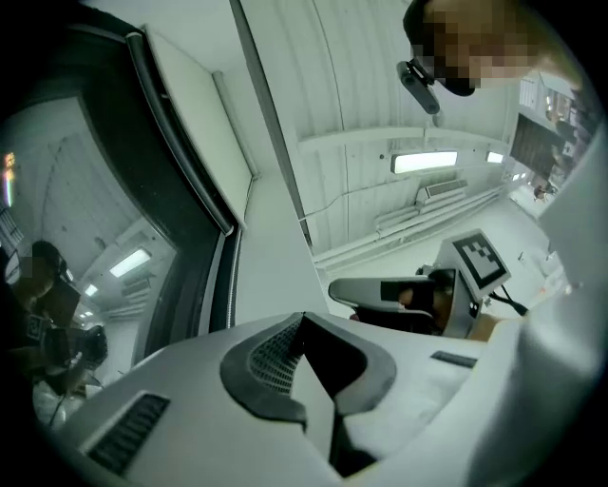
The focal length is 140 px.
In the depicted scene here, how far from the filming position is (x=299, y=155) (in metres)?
1.078

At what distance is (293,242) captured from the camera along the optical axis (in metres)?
0.450

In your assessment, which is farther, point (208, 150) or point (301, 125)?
point (301, 125)

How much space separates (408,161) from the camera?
116.2cm

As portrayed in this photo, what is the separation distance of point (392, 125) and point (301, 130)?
1.035 metres

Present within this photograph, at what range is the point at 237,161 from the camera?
677 mm

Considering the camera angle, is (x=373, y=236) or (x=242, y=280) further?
(x=373, y=236)

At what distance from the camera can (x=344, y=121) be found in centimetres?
109.7

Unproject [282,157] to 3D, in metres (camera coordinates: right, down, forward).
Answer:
(-0.204, -0.797, 1.216)

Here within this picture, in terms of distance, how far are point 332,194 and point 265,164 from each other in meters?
0.918

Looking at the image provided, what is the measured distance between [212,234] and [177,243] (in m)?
0.150

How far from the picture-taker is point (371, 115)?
1.078 m

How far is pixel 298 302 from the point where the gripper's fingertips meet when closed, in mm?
222

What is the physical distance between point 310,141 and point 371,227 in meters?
1.725

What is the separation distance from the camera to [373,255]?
2153 millimetres

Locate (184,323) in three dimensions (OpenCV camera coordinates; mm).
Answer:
(-235, 159, 210)

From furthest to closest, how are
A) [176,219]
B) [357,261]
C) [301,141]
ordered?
[357,261]
[301,141]
[176,219]

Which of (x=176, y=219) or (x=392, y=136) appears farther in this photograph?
(x=392, y=136)

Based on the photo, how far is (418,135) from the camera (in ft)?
3.599

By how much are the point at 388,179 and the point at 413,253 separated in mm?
1294

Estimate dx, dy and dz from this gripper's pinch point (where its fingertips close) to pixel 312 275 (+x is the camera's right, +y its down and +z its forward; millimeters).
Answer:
(11, 29, 244)

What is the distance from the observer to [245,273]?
0.406 metres

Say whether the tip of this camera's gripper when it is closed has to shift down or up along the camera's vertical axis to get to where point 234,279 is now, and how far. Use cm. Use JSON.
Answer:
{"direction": "down", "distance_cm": 4.9}

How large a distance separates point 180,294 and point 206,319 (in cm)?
8.0

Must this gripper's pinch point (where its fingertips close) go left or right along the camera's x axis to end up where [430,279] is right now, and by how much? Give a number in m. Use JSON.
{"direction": "right", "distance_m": 0.103}

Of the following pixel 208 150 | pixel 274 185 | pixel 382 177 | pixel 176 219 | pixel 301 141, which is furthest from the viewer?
pixel 382 177

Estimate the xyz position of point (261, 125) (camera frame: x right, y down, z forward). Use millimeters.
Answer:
(-286, -788, 781)
